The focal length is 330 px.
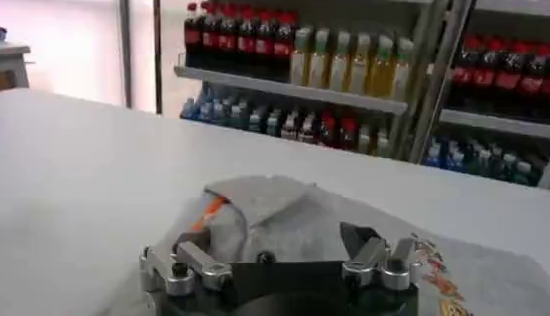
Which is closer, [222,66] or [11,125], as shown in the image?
[11,125]

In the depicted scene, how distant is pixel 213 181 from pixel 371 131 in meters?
1.09

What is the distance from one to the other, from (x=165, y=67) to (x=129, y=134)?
1686mm

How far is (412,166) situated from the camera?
0.47m

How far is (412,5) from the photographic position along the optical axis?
1363mm

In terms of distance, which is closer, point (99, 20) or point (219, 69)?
point (219, 69)

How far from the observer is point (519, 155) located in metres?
1.23

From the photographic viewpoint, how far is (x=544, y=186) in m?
0.98

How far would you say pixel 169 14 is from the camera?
1882 mm

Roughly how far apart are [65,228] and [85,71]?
2264mm

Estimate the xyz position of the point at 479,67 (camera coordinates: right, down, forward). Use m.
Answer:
(0.675, -0.297, 1.092)

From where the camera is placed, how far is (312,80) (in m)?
1.21

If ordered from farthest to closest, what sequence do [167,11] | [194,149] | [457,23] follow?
[167,11] > [457,23] > [194,149]

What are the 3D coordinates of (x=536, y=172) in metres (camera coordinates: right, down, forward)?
(0.911, 0.052, 1.145)

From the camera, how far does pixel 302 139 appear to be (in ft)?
4.20

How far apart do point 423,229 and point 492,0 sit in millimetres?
1002

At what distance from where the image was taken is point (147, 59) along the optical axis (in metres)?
2.01

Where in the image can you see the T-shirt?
(295, 224)
